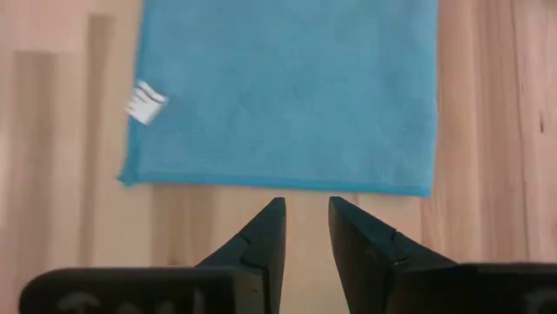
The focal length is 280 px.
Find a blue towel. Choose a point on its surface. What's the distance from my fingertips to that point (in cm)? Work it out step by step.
Where the fingertips would meet: at (306, 206), depth ~ 10.9 cm
Blue towel: at (291, 82), depth ~ 18.5 cm
Ahead = object depth - fingertip depth = 18.5 - 10.9 = 7.6 cm
Right of the fingertips ~ -0.3 cm
Down from the fingertips ~ -6.8 cm
Distance = sqrt(ahead**2 + right**2 + down**2) = sqrt(7.6**2 + (-0.3)**2 + (-6.8)**2) = 10.2 cm
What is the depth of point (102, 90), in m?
0.177
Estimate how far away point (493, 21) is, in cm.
20.6
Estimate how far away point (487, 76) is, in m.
0.201
